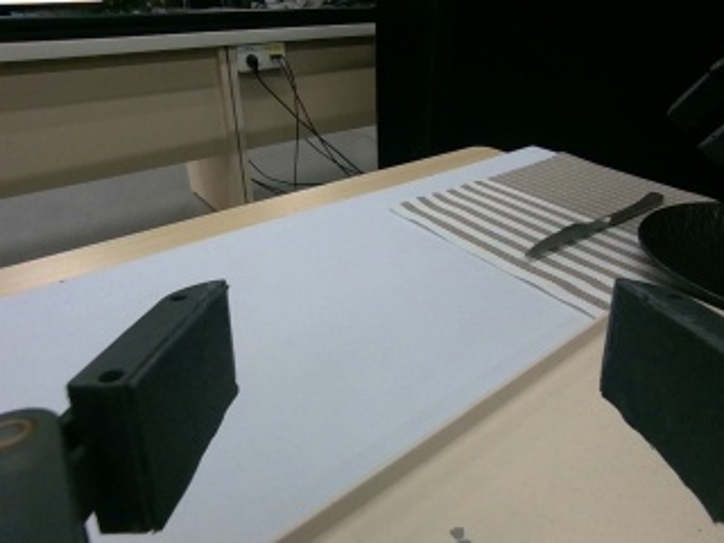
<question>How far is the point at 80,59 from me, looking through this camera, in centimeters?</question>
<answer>I'd say 103 cm.</answer>
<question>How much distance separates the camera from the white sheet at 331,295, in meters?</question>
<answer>It's about 0.38 m away.</answer>
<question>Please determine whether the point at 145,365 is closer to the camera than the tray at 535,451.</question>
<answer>yes</answer>
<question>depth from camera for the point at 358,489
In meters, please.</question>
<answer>Looks like 0.22 m.</answer>
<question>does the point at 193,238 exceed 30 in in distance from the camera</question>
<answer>no</answer>
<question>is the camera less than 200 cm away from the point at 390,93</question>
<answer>yes</answer>
